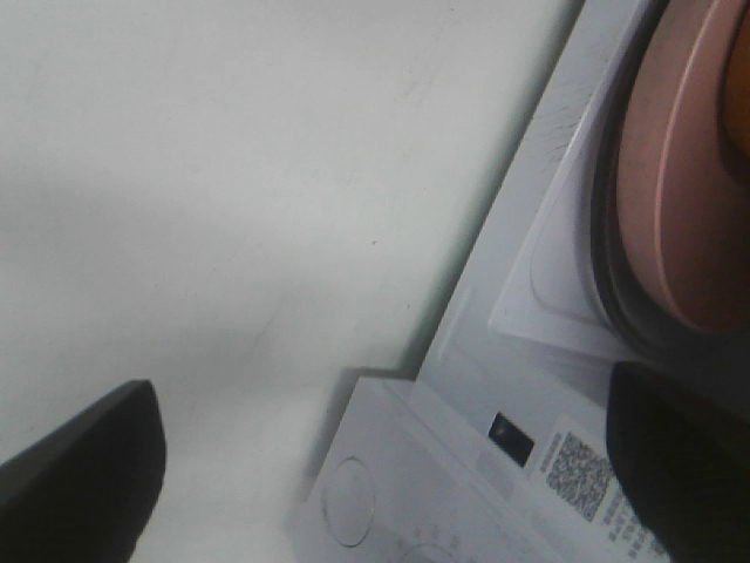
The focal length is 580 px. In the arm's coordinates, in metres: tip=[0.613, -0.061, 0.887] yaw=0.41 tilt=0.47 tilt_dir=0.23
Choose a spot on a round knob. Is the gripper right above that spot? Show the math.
Round knob: pixel (348, 503)
Where the gripper would land: (215, 207)
Offset right in the image ≈ 0.031 m
Offset up in the image ≈ -0.118 m
Image right, in the arm's axes = (cos(yaw), sin(yaw)) = (cos(0.41), sin(0.41)) = (0.917, 0.399)
Image up, in the arm's axes = (-sin(yaw), cos(yaw)) = (-0.399, 0.917)
Move = offset right * image right + offset up * image up = 0.031 * (0.917, 0.399) + (-0.118) * (-0.399, 0.917) = (0.076, -0.096) m
New position = tip + move = (0.613, -0.061) + (0.076, -0.096) = (0.689, -0.157) m
Distance to move = sqrt(0.076^2 + (-0.096)^2) = 0.122 m
Lined up (within 0.02 m)? 0.122 >= 0.02, so no
